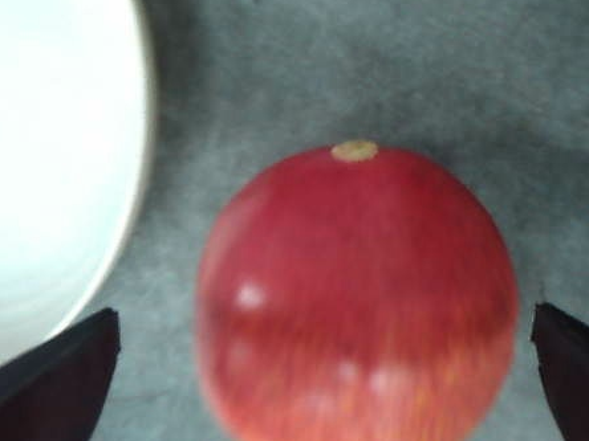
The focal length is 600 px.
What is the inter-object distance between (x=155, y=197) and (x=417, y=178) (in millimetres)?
110

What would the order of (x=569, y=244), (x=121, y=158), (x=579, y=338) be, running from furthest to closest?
(x=121, y=158)
(x=569, y=244)
(x=579, y=338)

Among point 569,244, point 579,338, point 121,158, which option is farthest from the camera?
point 121,158

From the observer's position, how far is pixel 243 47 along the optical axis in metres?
0.19

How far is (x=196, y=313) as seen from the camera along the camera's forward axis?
138mm

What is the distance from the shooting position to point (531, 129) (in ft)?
0.54

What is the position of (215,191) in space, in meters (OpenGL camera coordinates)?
(-0.026, 0.010, -0.203)

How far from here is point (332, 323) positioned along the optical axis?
0.11m

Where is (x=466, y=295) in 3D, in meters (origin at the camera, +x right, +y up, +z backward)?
(0.034, -0.015, -0.118)

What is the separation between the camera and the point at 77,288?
0.21 metres

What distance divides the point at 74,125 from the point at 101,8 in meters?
0.04

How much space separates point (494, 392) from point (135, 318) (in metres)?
0.14

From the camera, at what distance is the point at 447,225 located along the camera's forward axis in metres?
0.12

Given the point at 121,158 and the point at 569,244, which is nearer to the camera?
the point at 569,244

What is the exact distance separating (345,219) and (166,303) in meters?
0.11

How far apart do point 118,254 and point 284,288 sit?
94mm

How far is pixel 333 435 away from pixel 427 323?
0.03m

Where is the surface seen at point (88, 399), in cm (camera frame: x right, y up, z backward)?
(-3.6, -3.1, -11.0)

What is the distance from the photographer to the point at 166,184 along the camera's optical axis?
0.21 m

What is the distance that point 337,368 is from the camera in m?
0.11

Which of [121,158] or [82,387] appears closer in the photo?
[82,387]

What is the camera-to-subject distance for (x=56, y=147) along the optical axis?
217 mm

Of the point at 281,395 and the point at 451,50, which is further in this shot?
the point at 451,50
